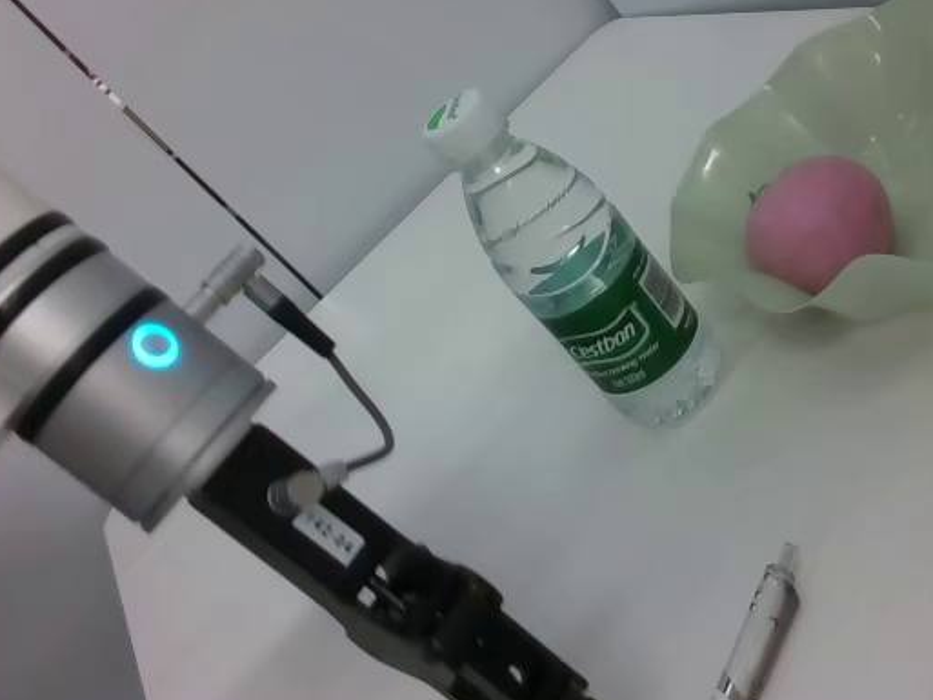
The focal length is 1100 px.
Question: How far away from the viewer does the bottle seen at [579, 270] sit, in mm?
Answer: about 470 millimeters

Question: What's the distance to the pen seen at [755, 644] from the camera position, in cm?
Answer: about 39 centimeters

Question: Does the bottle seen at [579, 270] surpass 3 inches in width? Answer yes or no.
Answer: no

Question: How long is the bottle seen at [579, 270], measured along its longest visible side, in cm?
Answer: about 18 centimeters

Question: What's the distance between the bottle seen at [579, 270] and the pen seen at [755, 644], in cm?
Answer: about 17 centimeters

